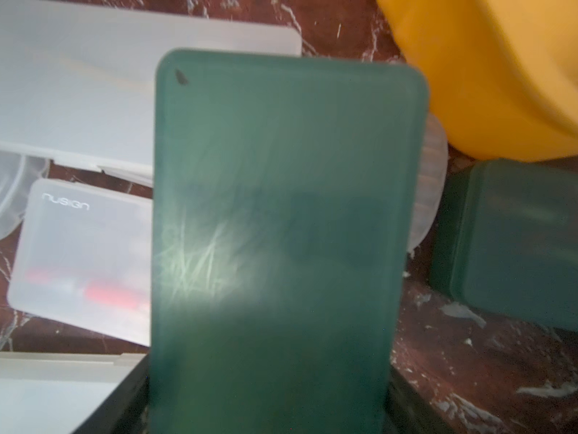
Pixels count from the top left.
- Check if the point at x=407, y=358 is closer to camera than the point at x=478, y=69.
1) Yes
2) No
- 2
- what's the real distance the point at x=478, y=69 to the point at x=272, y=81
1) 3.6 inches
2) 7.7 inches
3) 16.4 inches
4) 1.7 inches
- 1
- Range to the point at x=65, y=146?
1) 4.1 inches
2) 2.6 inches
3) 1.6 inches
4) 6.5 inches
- 1
